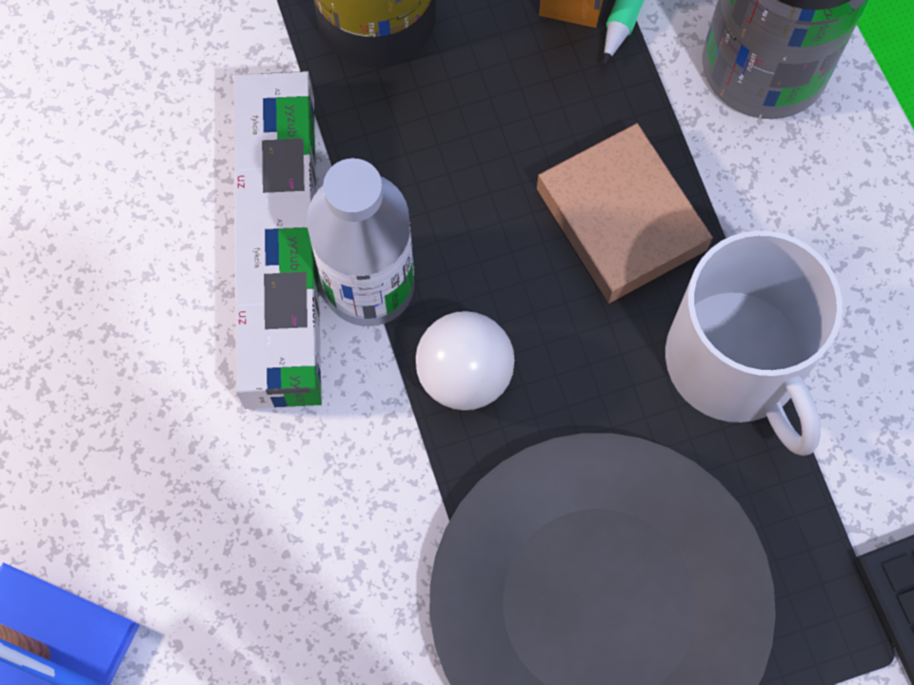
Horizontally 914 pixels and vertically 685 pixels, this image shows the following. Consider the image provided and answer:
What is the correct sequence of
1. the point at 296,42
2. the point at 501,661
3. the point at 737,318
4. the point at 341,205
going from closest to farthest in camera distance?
the point at 341,205
the point at 501,661
the point at 737,318
the point at 296,42

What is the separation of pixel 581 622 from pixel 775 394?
6.60 inches

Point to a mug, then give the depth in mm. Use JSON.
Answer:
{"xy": [756, 326], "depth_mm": 917}

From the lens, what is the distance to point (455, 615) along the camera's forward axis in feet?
2.805

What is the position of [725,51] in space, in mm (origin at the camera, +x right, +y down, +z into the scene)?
(160, -173, 915)

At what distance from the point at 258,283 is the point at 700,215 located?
0.273 m

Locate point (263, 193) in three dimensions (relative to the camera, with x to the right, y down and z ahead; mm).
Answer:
(-114, -88, 907)

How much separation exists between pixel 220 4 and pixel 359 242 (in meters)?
0.263

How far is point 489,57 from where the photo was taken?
97.6cm

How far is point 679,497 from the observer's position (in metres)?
0.877

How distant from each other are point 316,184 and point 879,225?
347mm

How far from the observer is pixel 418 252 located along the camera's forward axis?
3.071ft

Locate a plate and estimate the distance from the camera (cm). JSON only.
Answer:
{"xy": [601, 573], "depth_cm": 87.2}

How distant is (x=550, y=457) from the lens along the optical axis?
880 mm

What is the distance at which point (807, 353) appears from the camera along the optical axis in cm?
88.8

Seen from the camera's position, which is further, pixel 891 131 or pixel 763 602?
pixel 891 131

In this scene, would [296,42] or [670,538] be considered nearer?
[670,538]

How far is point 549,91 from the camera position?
968 millimetres

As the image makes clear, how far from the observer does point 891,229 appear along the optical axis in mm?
941
